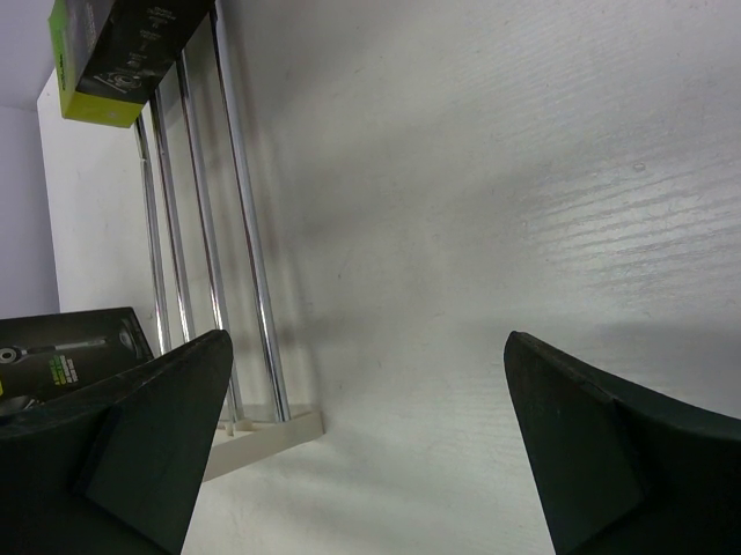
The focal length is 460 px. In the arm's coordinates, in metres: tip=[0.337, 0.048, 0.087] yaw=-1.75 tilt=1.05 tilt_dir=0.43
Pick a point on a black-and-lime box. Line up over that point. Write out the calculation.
Black-and-lime box: at (54, 355)
Going straight down, the gripper lands at: (489, 307)
Error right in the picture ≈ -0.411 m
Error up in the picture ≈ -0.081 m
Picture right, in the arm's axes = (cos(yaw), sin(yaw)) = (cos(-1.75), sin(-1.75)) = (-0.178, -0.984)
Picture up, in the arm's axes = (-sin(yaw), cos(yaw)) = (0.984, -0.178)
Move = error right × picture right + error up × picture up = -0.411 × (-0.178, -0.984) + (-0.081) × (0.984, -0.178) = (-0.007, 0.419) m
Goal = tip + move = (0.337, 0.048) + (-0.007, 0.419) = (0.330, 0.467) m
Distance to move = √((-0.007)² + 0.419²) = 0.419 m
Already lined up (within 0.02 m)? 0.419 ≥ 0.02, so no
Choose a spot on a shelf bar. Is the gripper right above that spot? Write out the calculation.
Shelf bar: at (269, 335)
Going straight down, the gripper lands at: (489, 307)
Error right in the picture ≈ -0.140 m
Error up in the picture ≈ -0.030 m
Picture right, in the arm's axes = (cos(yaw), sin(yaw)) = (cos(-1.75), sin(-1.75)) = (-0.178, -0.984)
Picture up, in the arm's axes = (-sin(yaw), cos(yaw)) = (0.984, -0.178)
Move = error right × picture right + error up × picture up = -0.140 × (-0.178, -0.984) + (-0.030) × (0.984, -0.178) = (-0.005, 0.143) m
Goal = tip + move = (0.337, 0.048) + (-0.005, 0.143) = (0.332, 0.191) m
Distance to move = √((-0.005)² + 0.143²) = 0.143 m
Lined up (within 0.02 m)? 0.143 ≥ 0.02, so no
